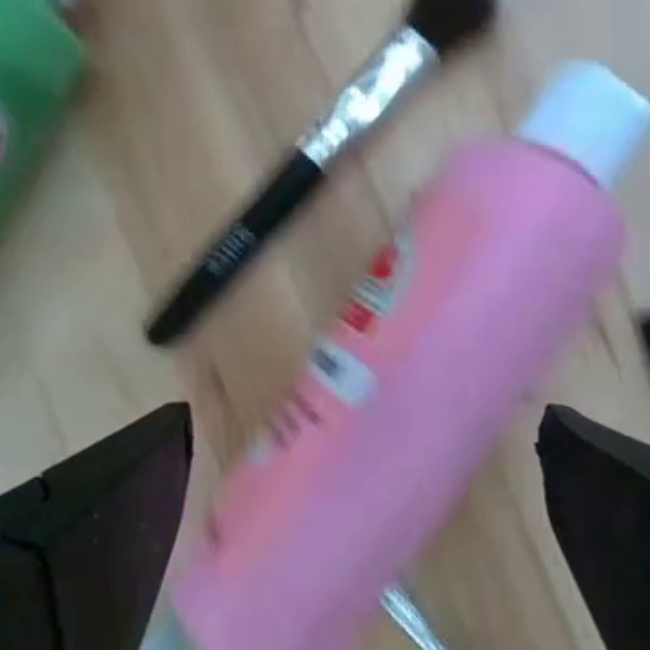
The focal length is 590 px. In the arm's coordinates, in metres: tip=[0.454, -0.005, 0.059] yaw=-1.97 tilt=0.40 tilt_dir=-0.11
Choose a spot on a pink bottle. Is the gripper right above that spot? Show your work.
Pink bottle: pixel (453, 345)
Where the gripper would land: (366, 414)
Gap right in the picture ≈ 0.019 m
Gap up in the picture ≈ 0.014 m
Picture right, in the arm's axes = (cos(yaw), sin(yaw)) = (cos(-1.97), sin(-1.97)) = (-0.389, -0.921)
Picture up, in the arm's axes = (-sin(yaw), cos(yaw)) = (0.921, -0.389)
Move = gap right × picture right + gap up × picture up = 0.019 × (-0.389, -0.921) + 0.014 × (0.921, -0.389) = (0.006, -0.023) m
Goal = tip + move = (0.454, -0.005) + (0.006, -0.023) = (0.460, -0.028) m
Length of the move = √(0.006² + (-0.023)²) = 0.024 m
Lined up (within 0.02 m)? 0.024 ≥ 0.02, so no
